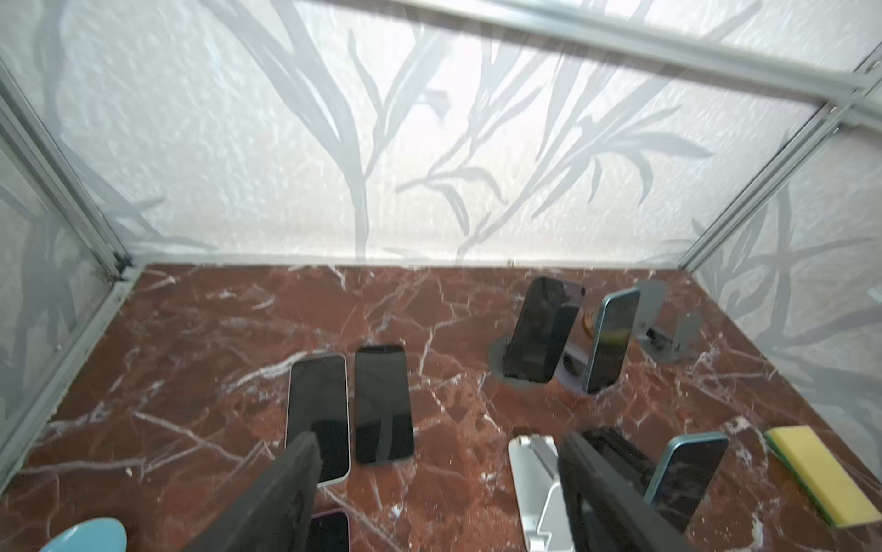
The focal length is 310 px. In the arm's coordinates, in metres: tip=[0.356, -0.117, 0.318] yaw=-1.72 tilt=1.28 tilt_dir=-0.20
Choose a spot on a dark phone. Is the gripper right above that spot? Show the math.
Dark phone: at (384, 426)
Where the gripper would land: below the image
Offset right in the image ≈ -0.013 m
Offset up in the image ≈ 0.127 m
Image right, in the arm's axes = (cos(yaw), sin(yaw)) = (cos(-1.72), sin(-1.72)) = (-0.149, -0.989)
Image up, in the arm's axes = (-sin(yaw), cos(yaw)) = (0.989, -0.149)
Move = offset right × image right + offset up × image up = -0.013 × (-0.149, -0.989) + 0.127 × (0.989, -0.149) = (0.128, -0.006) m
Goal = tip + move = (0.356, -0.117) + (0.128, -0.006) = (0.484, -0.123) m
Length of the move = √(0.128² + (-0.006)²) = 0.128 m
Lined up (within 0.02 m)? 0.128 ≥ 0.02, so no
